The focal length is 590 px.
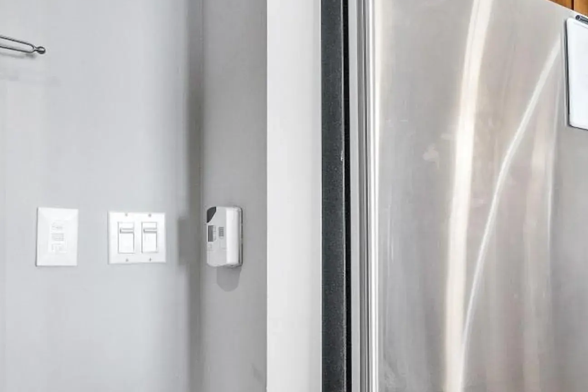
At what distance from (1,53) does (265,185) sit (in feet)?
1.96

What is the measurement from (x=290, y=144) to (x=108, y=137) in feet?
1.53

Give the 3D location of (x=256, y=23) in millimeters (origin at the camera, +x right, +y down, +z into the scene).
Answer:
(-56, -329, 1232)

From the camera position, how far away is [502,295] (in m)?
1.22

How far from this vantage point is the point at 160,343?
4.73 feet

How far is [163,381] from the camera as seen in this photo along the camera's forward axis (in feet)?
4.71

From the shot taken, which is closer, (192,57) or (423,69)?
(423,69)

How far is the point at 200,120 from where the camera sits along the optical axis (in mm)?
1517

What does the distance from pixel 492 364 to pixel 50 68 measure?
1.11m

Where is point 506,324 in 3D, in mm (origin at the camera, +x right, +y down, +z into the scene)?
(470, 285, 1215)

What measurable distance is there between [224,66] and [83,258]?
509 millimetres

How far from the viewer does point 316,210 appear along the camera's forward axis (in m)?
1.19

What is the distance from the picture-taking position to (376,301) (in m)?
1.09

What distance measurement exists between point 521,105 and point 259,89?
59 centimetres

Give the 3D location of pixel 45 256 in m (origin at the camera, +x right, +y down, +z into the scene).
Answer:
(-0.48, 0.13, 1.35)

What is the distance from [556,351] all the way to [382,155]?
659mm

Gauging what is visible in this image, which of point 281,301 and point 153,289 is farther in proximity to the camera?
point 153,289

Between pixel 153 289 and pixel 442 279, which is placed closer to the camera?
pixel 442 279

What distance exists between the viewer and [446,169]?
1.18 metres

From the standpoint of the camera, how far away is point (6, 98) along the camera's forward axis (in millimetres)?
1362

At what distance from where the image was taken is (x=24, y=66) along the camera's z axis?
1382mm
